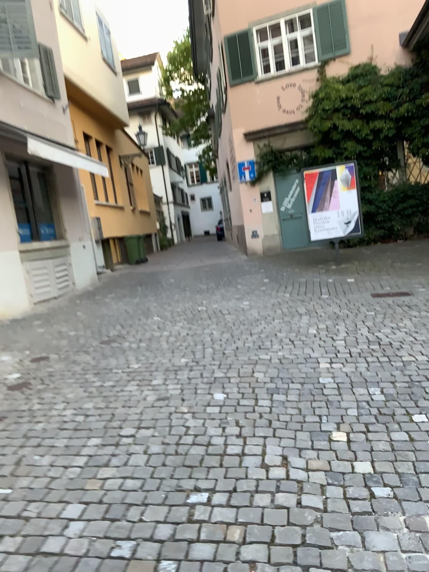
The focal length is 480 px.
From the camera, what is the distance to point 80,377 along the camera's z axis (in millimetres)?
4117

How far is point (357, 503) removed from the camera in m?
2.12

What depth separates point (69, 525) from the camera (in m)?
2.12

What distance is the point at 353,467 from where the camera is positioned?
2.43 m

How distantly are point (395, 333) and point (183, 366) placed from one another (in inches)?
81.1

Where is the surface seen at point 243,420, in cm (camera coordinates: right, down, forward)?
(19, 88, 301)

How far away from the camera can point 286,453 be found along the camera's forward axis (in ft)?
8.46

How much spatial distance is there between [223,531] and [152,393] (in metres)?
1.71

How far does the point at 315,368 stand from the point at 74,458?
1.98 meters

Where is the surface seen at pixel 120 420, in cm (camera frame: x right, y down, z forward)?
(-61, 92, 315)

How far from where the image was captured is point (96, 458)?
8.80 feet

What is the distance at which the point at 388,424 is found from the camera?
9.37ft

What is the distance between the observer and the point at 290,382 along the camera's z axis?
359 cm

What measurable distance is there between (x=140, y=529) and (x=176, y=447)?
713mm

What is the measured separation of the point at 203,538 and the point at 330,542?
0.50 m

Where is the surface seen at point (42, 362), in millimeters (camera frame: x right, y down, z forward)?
(-1672, 804, 4676)

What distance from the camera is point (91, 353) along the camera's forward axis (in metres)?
4.76
